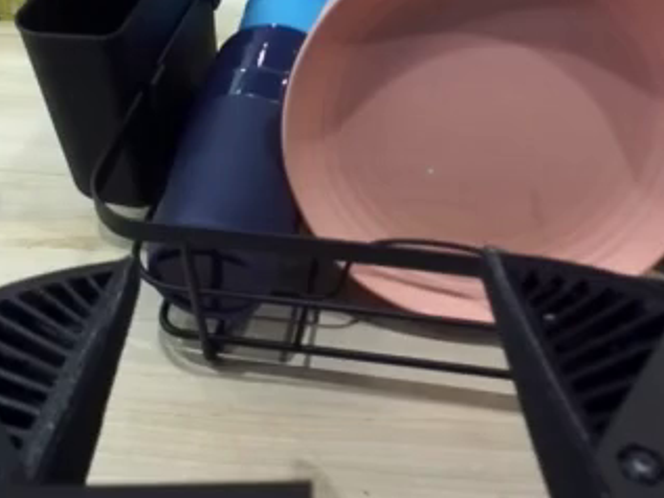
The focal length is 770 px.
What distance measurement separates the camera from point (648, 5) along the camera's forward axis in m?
0.29

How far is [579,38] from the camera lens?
30.8 centimetres

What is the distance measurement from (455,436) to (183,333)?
12.7 cm

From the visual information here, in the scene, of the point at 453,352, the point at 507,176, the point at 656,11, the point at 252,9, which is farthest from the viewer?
the point at 252,9

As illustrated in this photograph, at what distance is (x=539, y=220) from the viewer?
13.55 inches

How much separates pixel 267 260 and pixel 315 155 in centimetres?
5.7

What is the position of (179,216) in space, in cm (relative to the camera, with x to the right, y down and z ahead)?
(-6.1, -1.3, 30.4)

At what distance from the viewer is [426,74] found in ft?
1.05

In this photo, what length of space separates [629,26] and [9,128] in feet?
1.20

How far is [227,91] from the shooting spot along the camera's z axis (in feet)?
1.15

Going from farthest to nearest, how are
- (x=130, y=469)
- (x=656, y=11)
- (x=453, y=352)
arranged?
(x=453, y=352), (x=130, y=469), (x=656, y=11)

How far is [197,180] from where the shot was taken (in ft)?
1.04

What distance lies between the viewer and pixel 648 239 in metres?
0.33

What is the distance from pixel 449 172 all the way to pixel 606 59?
0.257 feet

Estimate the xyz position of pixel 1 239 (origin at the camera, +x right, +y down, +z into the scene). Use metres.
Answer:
(-0.178, -0.005, 0.404)

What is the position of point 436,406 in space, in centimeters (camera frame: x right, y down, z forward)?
(4.5, 6.8, 34.1)

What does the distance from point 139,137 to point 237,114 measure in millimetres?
51

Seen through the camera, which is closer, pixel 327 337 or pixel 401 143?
pixel 401 143

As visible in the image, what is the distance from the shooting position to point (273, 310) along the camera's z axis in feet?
1.23

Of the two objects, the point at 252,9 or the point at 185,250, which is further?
the point at 252,9

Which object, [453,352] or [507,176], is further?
[453,352]

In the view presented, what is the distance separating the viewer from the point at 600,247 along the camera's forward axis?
0.34 m

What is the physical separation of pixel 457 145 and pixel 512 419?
0.12m
